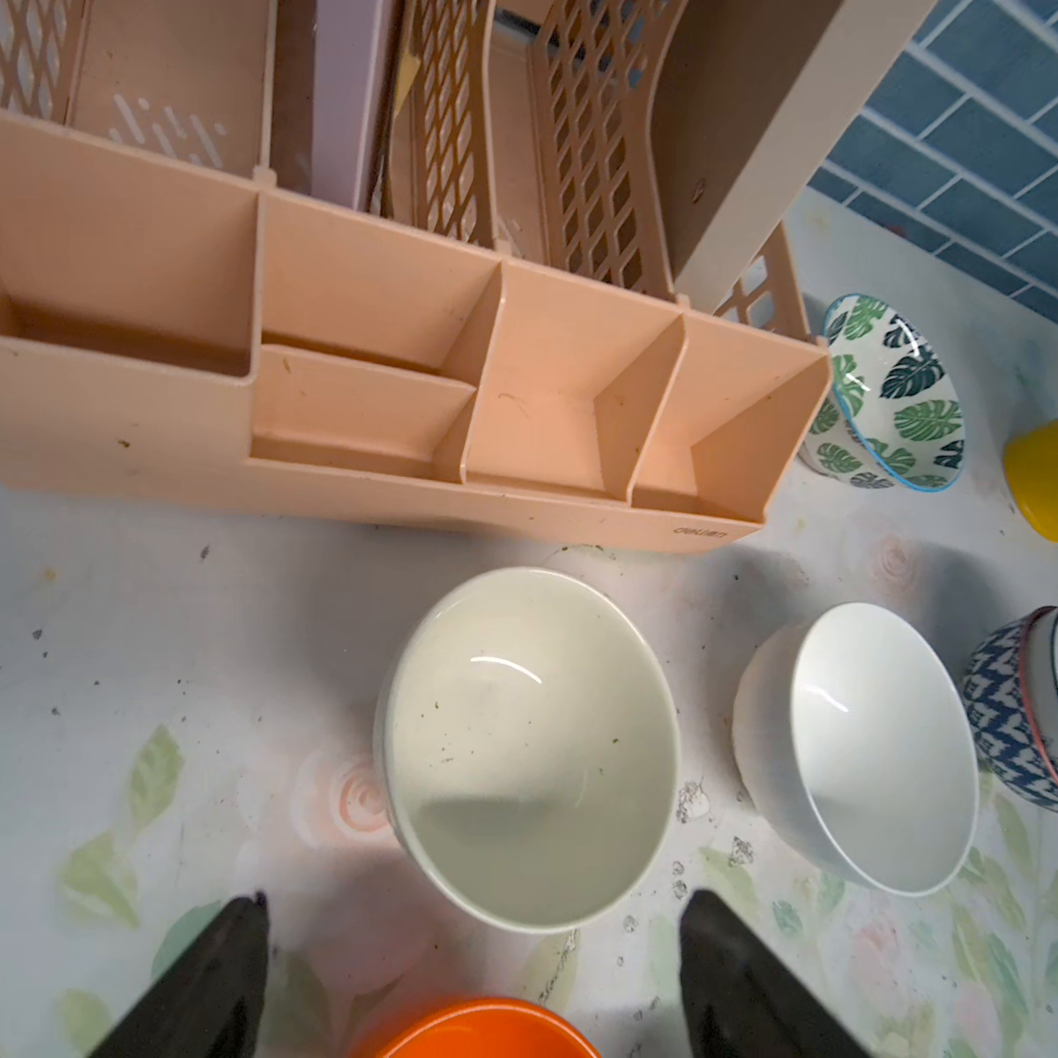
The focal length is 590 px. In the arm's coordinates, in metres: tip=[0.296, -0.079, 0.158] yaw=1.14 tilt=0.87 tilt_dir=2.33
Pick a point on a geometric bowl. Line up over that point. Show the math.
Geometric bowl: at (995, 698)
Going straight down, the gripper lands at: (321, 819)
Gap right in the image ≈ 0.369 m
Gap up in the image ≈ 0.051 m
Image right, in the arm's axes = (cos(yaw), sin(yaw)) = (cos(1.14), sin(1.14)) = (0.418, 0.909)
Image up, in the arm's axes = (-sin(yaw), cos(yaw)) = (-0.909, 0.418)
Move = gap right * image right + gap up * image up = 0.369 * (0.418, 0.909) + 0.051 * (-0.909, 0.418) = (0.108, 0.357) m
Goal = tip + move = (0.296, -0.079) + (0.108, 0.357) = (0.404, 0.278) m
Length of the move = sqrt(0.108^2 + 0.357^2) = 0.373 m
Lined up already (within 0.02 m)? 0.373 >= 0.02, so no
